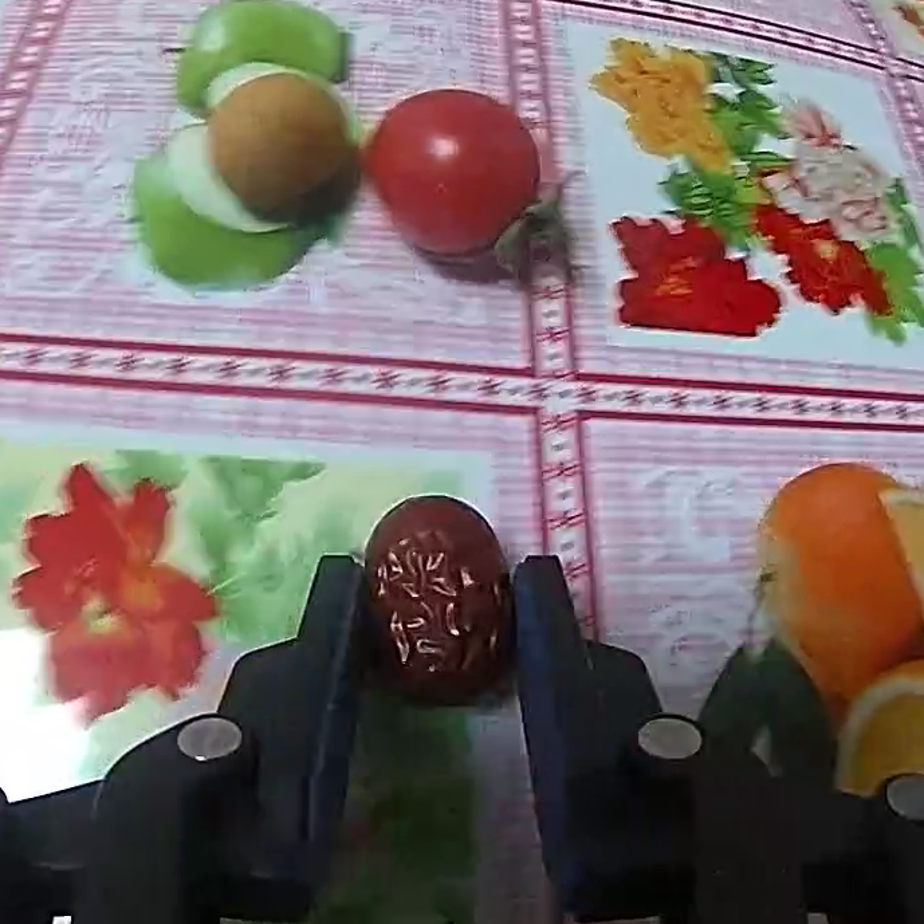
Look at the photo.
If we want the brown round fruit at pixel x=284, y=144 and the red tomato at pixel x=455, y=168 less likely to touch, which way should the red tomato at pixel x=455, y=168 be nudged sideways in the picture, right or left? right
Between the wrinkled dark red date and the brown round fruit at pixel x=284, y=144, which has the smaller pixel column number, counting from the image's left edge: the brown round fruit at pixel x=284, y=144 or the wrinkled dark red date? the brown round fruit
